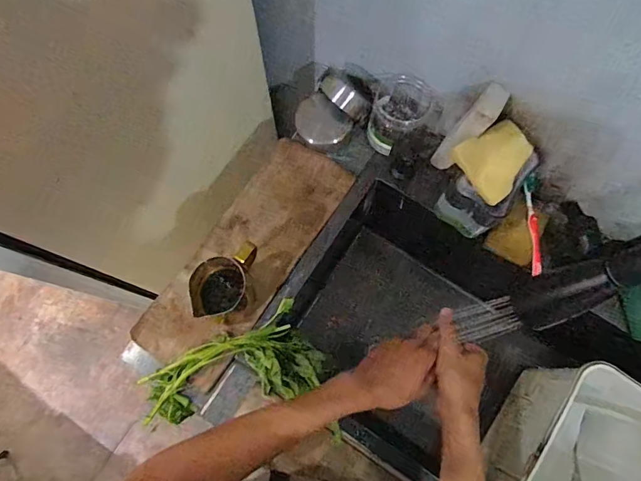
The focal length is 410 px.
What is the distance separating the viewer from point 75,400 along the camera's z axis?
53.96 inches

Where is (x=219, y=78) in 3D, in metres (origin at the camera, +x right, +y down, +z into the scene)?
(-0.164, -0.261, 0.680)

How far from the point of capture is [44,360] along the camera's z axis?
1403 millimetres

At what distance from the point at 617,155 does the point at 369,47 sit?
1.240 feet

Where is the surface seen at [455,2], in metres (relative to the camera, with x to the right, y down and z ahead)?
(0.162, -0.285, 0.508)

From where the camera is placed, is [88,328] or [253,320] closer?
[253,320]

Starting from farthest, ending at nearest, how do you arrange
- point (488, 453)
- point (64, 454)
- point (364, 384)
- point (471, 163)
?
point (64, 454)
point (488, 453)
point (471, 163)
point (364, 384)

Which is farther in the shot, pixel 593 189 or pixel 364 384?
pixel 593 189

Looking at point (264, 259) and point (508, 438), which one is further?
point (508, 438)

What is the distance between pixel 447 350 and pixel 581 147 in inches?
13.43

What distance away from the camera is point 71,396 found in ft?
4.51

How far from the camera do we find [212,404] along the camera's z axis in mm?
599

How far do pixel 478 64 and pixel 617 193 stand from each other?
0.898 feet

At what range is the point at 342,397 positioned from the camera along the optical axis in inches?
19.74

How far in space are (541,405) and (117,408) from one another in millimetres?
1293

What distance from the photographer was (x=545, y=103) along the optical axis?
0.54 meters

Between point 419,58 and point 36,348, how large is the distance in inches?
60.29

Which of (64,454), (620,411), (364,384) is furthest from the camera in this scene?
(64,454)

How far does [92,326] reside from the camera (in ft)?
4.57

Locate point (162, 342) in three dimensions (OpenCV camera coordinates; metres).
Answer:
(-0.237, 0.153, 0.616)

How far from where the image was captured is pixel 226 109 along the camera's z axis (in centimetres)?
74.6

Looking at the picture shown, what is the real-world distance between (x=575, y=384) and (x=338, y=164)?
51.6 cm

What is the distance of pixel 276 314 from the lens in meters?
0.60
